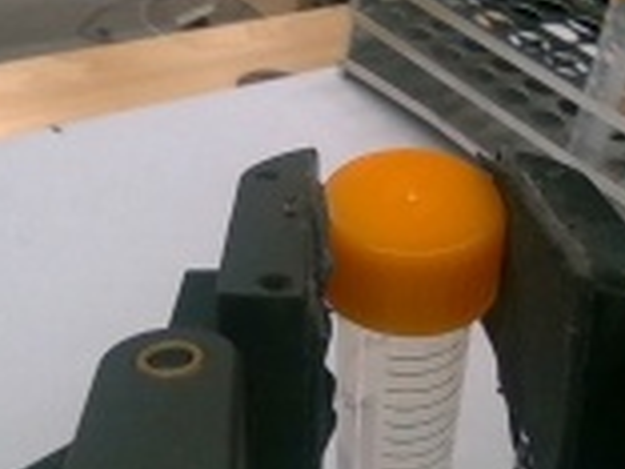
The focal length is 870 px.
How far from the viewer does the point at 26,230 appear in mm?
361

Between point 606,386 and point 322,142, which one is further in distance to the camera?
point 322,142

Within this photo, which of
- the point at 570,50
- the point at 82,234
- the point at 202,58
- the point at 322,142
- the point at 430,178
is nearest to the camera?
the point at 430,178

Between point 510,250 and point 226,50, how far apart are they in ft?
1.571

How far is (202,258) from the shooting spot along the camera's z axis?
367 mm

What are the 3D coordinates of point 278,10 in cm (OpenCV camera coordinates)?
(-8.1, -53.5, 205.9)

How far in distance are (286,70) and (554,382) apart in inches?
18.89

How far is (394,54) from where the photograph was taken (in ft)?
1.588

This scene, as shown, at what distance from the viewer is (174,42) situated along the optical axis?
551 mm

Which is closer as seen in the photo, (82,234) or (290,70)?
(82,234)

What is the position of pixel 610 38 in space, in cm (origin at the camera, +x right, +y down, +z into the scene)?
(12.9, -8.5, 37.3)

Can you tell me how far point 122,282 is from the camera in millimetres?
348

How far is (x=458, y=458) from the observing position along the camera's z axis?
30.7 cm

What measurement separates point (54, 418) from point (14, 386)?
0.064 ft

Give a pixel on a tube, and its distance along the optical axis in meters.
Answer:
[398, 410], 0.104 meters

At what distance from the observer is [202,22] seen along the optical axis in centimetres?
204.1

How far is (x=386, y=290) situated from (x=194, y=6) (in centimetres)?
210.6

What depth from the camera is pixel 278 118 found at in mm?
462
